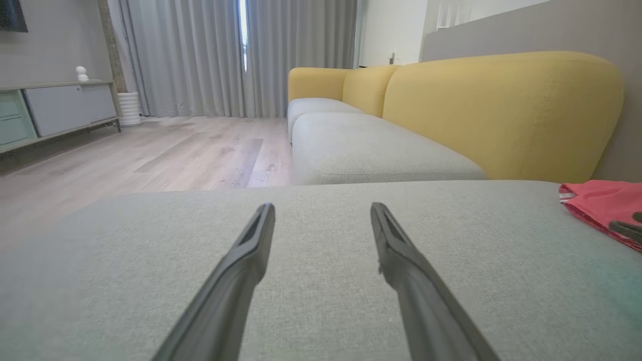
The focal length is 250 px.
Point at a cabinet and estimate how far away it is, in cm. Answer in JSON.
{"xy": [55, 108], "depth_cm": 163.4}
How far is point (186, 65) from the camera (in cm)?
312.7
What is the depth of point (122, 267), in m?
0.246
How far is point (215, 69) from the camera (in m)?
3.195
